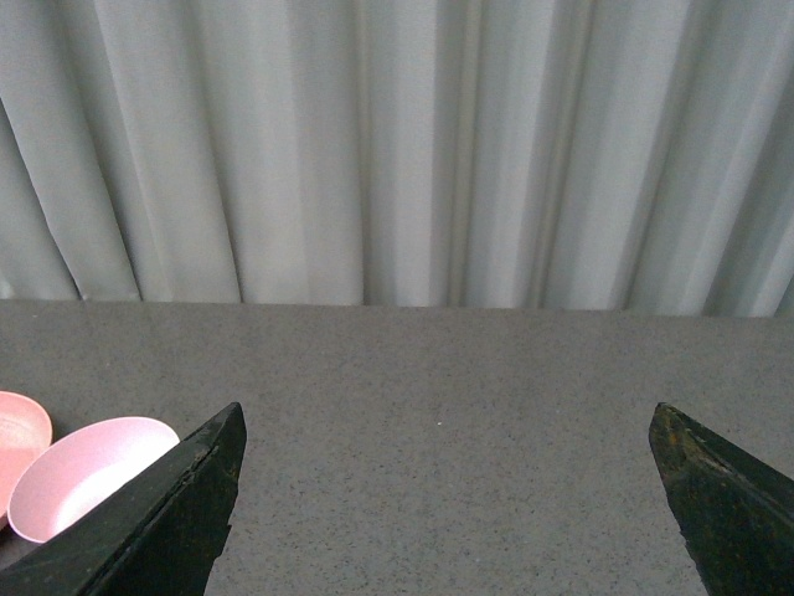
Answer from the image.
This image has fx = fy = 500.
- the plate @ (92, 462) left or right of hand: Left.
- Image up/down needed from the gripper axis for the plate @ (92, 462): Down.
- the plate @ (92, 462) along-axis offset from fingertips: 22.3 cm.
